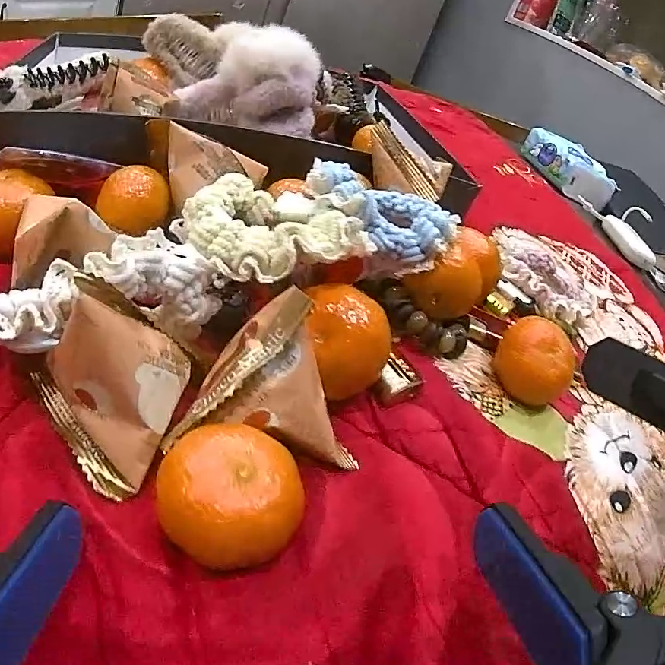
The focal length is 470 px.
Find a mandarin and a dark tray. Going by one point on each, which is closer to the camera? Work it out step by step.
Mandarin: pixel (227, 489), depth ≈ 10.7 cm
Dark tray: pixel (105, 136), depth ≈ 20.4 cm
Depths: 10.7 < 20.4
Closer to the camera: mandarin
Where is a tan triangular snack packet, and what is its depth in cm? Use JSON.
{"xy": [265, 383], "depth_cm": 12.9}
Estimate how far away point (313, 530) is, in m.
0.130
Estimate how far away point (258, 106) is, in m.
0.232
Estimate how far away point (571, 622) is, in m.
0.060
